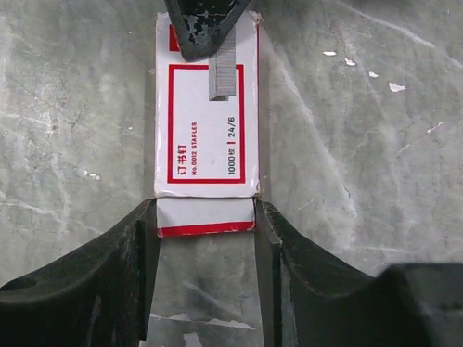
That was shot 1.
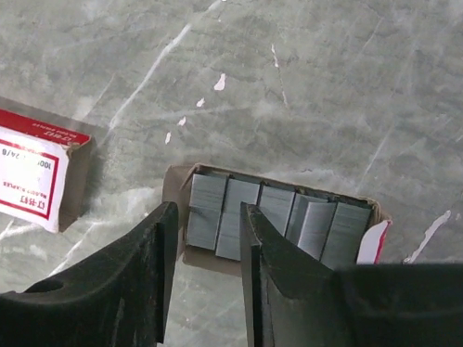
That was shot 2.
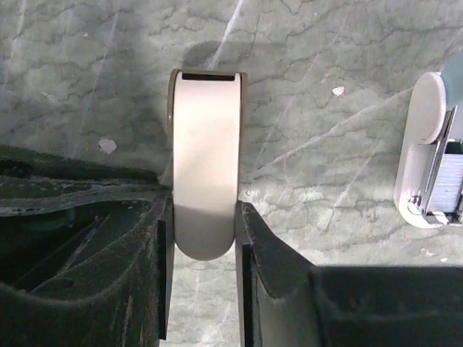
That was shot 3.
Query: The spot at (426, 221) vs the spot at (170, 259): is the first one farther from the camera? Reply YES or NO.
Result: YES
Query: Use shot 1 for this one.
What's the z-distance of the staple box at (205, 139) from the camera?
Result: That's 14.2cm.
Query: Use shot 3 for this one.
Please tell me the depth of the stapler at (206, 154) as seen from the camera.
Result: It's roughly 13.5cm from the lens.
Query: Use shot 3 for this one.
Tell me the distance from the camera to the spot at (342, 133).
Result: 16.5cm or so.
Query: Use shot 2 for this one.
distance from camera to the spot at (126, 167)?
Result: That's 16.7cm.
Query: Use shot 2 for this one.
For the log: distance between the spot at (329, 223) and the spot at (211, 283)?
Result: Estimated: 6.0cm.
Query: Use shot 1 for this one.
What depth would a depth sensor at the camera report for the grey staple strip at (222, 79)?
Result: Close to 14.3cm.
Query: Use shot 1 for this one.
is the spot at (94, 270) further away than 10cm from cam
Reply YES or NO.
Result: NO
